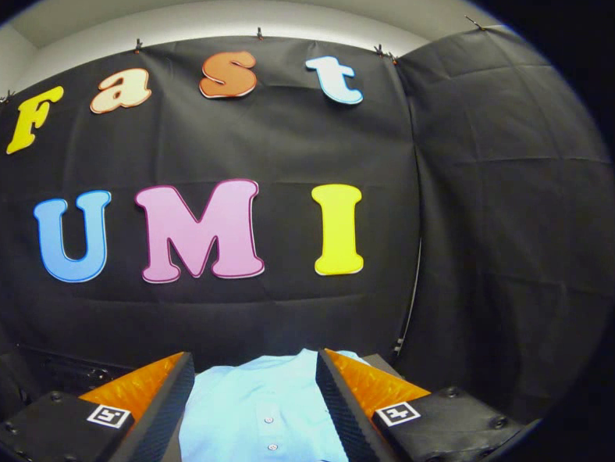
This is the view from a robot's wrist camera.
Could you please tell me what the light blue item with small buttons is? A shirt
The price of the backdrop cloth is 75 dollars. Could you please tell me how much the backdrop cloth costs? The backdrop cloth costs 75 dollars.
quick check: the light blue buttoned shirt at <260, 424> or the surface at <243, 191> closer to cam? the light blue buttoned shirt at <260, 424>
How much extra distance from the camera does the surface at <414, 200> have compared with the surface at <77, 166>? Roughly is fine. 299 mm
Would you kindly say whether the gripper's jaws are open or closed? Open
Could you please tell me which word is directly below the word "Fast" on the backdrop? The word "UMI"
